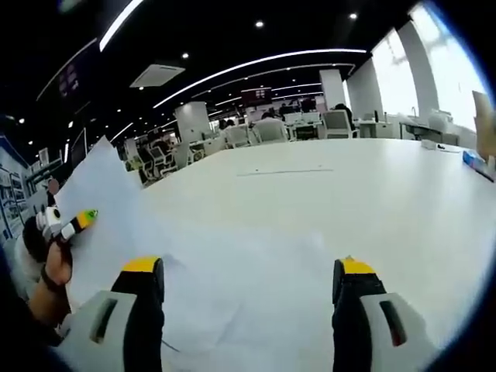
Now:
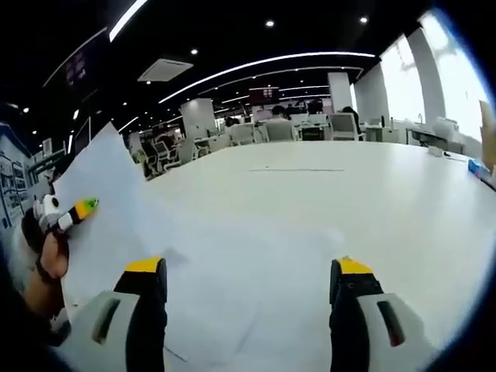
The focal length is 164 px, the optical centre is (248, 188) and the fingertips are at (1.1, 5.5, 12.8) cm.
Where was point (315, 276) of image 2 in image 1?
[310, 278]
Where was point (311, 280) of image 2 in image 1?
[307, 282]
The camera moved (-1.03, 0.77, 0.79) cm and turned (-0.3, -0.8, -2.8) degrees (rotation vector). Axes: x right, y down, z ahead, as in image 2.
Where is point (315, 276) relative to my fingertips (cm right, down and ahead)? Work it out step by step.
Same point in image 1: (310, 278)
Lens distortion: too large to triangulate
Depth by eye ≈ 13.8 cm
Right of the camera ≈ 6.8 cm
Down from the camera ≈ 8.9 cm
Offset = (right, down, depth) - fingertips = (6.8, 8.9, 13.8) - (1.1, 5.5, 12.8) = (5.7, 3.4, 1.0) cm
Between the fingers? no
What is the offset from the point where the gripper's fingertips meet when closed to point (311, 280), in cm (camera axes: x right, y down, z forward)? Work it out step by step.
Same point in image 1: (307, 282)
Lens distortion: too large to triangulate
Depth by eye ≈ 13.4 cm
Right of the camera ≈ 6.2 cm
Down from the camera ≈ 9.1 cm
Offset = (right, down, depth) - fingertips = (6.2, 9.1, 13.4) - (1.1, 5.5, 12.8) = (5.1, 3.6, 0.6) cm
Between the fingers? no
